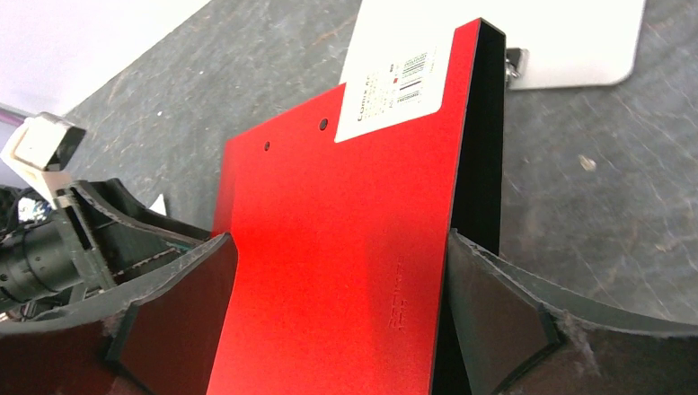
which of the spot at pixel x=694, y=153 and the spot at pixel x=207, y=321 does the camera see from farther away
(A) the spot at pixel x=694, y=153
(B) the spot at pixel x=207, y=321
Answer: A
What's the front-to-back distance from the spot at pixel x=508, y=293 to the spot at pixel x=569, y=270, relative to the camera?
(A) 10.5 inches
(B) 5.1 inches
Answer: B
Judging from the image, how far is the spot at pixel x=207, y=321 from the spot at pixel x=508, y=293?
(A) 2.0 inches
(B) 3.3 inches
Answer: B
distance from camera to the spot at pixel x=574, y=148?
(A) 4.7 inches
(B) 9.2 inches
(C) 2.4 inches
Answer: B
